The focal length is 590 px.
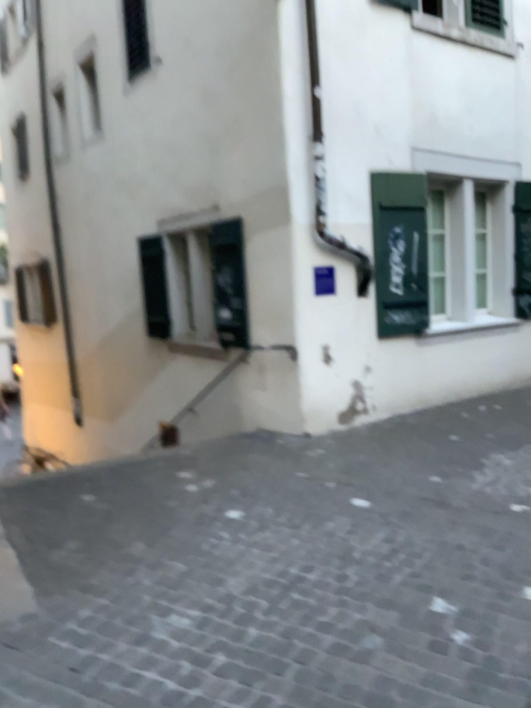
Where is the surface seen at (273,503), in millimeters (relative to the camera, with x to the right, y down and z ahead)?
(62, 1031, 3896)

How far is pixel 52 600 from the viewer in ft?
9.16

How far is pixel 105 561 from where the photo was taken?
3176mm

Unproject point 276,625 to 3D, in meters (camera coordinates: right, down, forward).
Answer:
(0.05, 1.16, 2.48)

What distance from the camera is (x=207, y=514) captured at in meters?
3.77

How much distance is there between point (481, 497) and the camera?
391cm

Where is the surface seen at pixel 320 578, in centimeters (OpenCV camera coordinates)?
(27, 112, 287)

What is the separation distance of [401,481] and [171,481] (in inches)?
67.3

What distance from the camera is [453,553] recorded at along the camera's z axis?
10.2 feet

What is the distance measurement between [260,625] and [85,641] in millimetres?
714

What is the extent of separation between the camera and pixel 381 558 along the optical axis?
10.1 feet

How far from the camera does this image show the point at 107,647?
2373 mm

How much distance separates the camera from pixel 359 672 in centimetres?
217

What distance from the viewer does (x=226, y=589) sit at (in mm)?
2797
